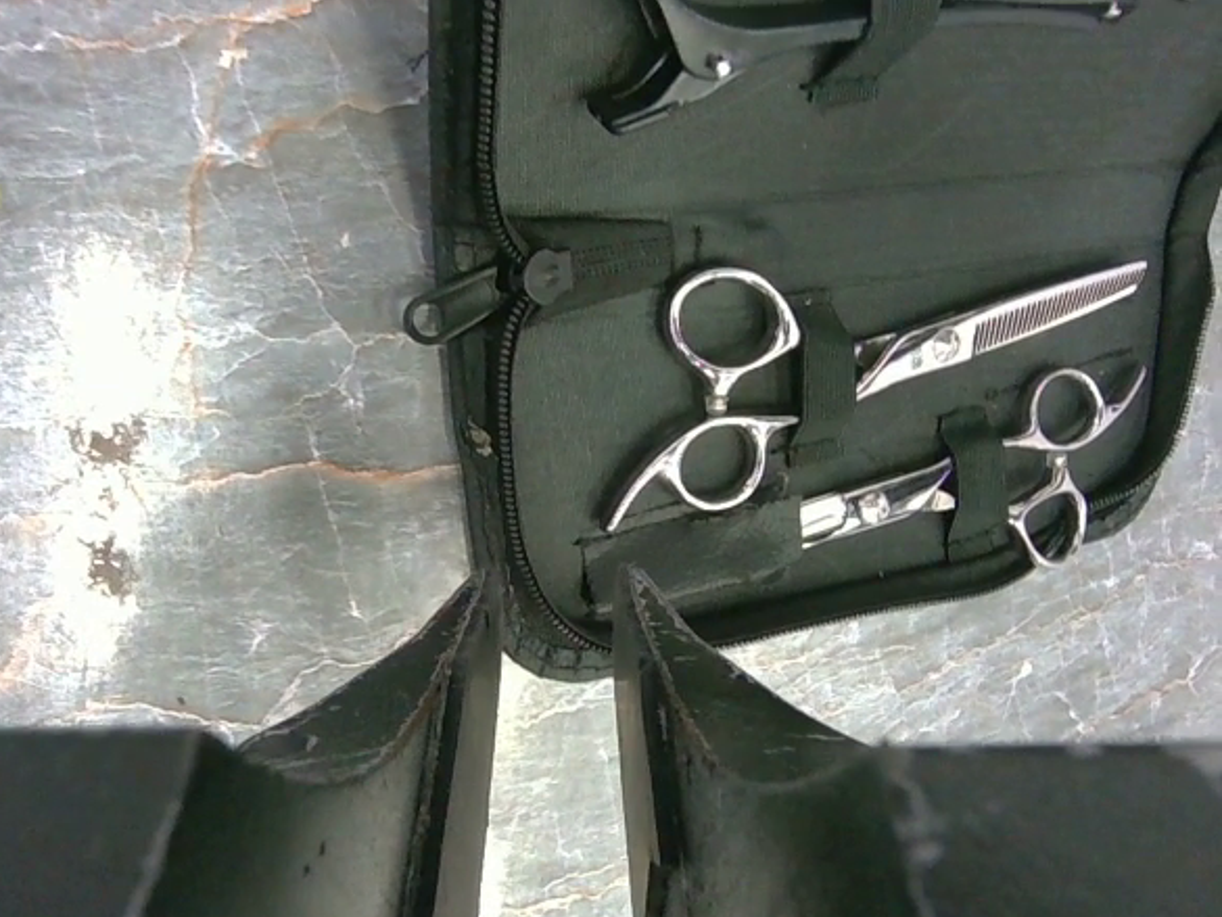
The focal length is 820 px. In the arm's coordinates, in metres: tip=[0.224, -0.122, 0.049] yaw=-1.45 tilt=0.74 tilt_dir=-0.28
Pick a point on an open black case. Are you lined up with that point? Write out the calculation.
Open black case: pixel (596, 193)
Going straight down, the gripper lands at: (505, 541)
Error right in the image: about 0.021 m
Error up in the image: about 0.075 m
Image right, in the arm's axes = (cos(yaw), sin(yaw)) = (cos(-1.45), sin(-1.45)) = (0.121, -0.993)
Image up, in the arm's axes = (-sin(yaw), cos(yaw)) = (0.993, 0.121)
Move = error right * image right + error up * image up = 0.021 * (0.121, -0.993) + 0.075 * (0.993, 0.121) = (0.077, -0.012) m
Goal = tip + move = (0.224, -0.122) + (0.077, -0.012) = (0.301, -0.134) m
Distance to move = sqrt(0.077^2 + (-0.012)^2) = 0.078 m
Lined up (within 0.02 m)? 0.078 >= 0.02, so no
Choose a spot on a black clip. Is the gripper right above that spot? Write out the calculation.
Black clip: pixel (711, 55)
Going straight down, the gripper lands at: (505, 541)
Error right in the image: about 0.040 m
Error up in the image: about 0.100 m
Image right, in the arm's axes = (cos(yaw), sin(yaw)) = (cos(-1.45), sin(-1.45)) = (0.121, -0.993)
Image up, in the arm's axes = (-sin(yaw), cos(yaw)) = (0.993, 0.121)
Move = error right * image right + error up * image up = 0.040 * (0.121, -0.993) + 0.100 * (0.993, 0.121) = (0.104, -0.028) m
Goal = tip + move = (0.224, -0.122) + (0.104, -0.028) = (0.328, -0.150) m
Distance to move = sqrt(0.104^2 + (-0.028)^2) = 0.108 m
Lined up (within 0.02 m)? 0.108 >= 0.02, so no
